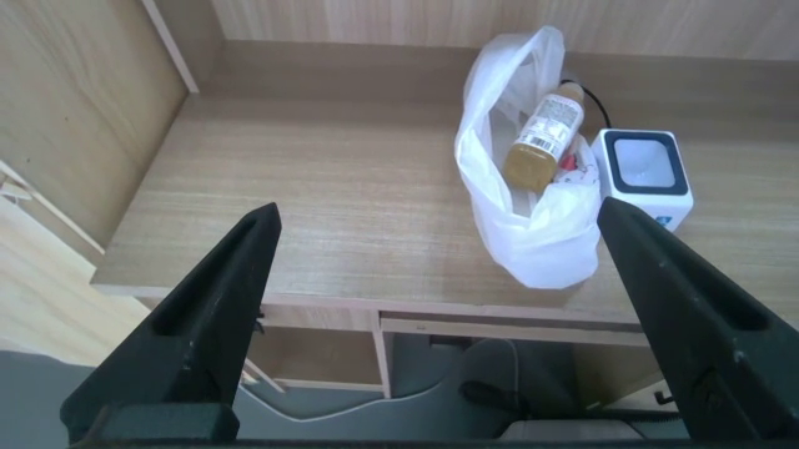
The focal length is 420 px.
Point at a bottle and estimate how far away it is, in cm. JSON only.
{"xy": [551, 129], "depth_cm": 44.5}
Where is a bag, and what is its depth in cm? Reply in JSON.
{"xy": [539, 231], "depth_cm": 31.6}
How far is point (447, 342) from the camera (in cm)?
100.5
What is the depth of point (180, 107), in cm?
54.4
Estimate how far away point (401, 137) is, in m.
0.511
